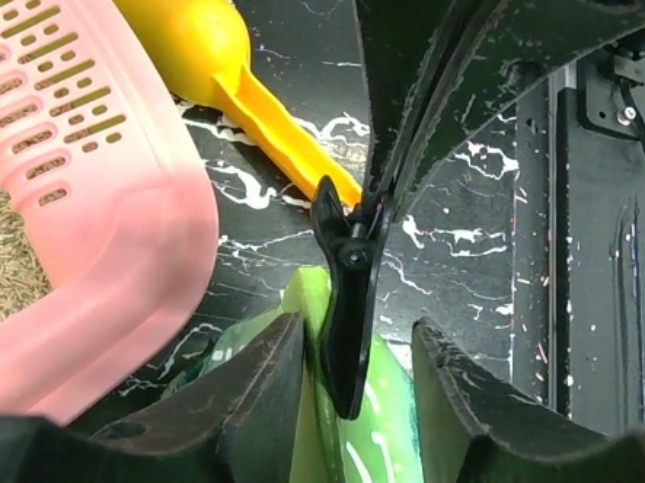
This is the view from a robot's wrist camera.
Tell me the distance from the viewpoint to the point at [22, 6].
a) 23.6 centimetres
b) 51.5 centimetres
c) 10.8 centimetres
a) 23.6 centimetres
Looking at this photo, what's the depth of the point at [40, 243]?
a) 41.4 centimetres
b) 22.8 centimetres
b) 22.8 centimetres
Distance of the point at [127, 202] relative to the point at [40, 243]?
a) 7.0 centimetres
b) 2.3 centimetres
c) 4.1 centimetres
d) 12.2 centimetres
c) 4.1 centimetres
